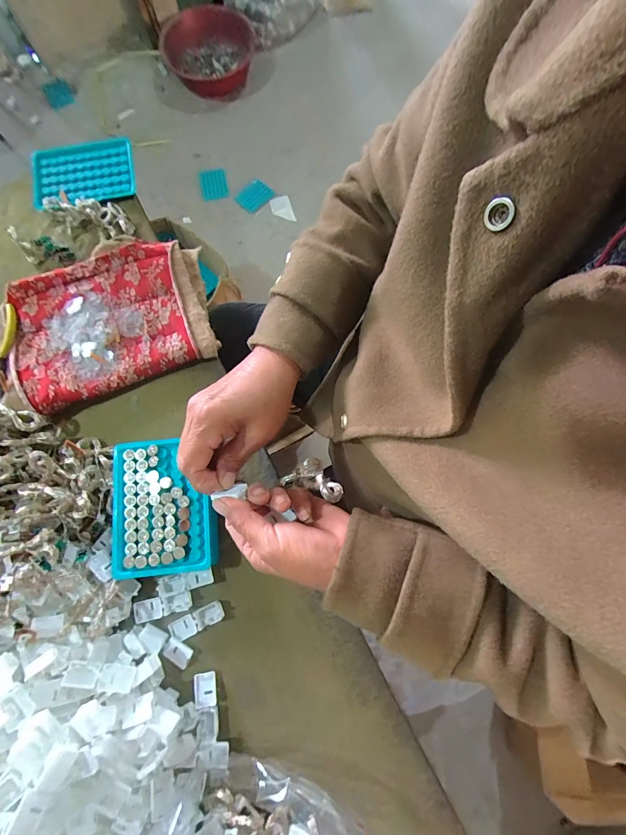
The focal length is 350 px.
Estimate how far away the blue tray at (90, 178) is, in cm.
47.0
